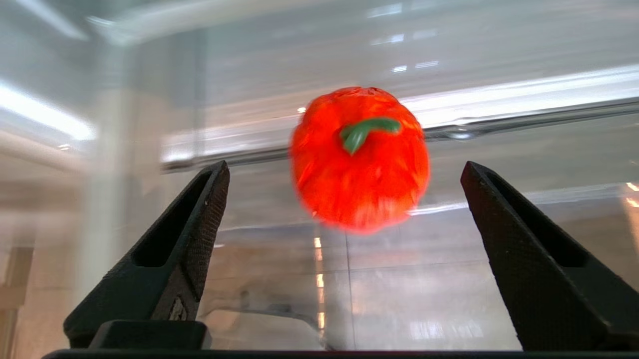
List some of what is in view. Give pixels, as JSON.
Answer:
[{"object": "red fruit", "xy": [360, 159]}]

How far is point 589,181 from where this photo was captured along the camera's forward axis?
0.774 feet

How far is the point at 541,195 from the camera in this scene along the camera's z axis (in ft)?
0.789
